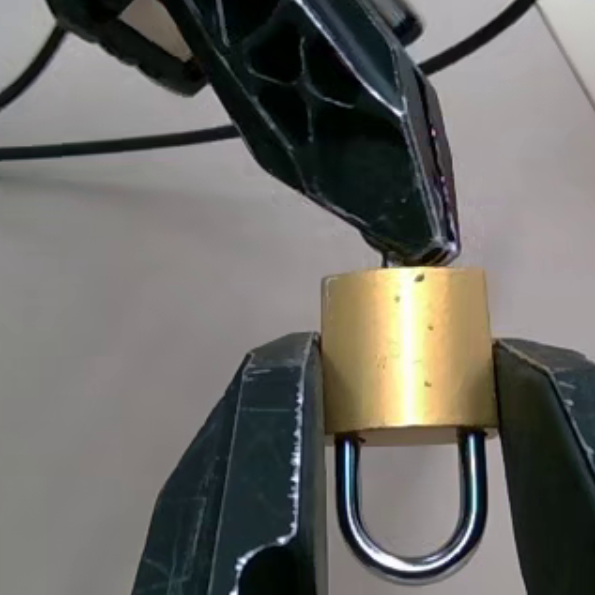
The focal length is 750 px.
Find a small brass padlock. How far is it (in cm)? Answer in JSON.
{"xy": [406, 331], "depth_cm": 9.5}
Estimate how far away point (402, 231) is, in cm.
10.9
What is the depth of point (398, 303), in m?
0.097
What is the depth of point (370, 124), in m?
0.106
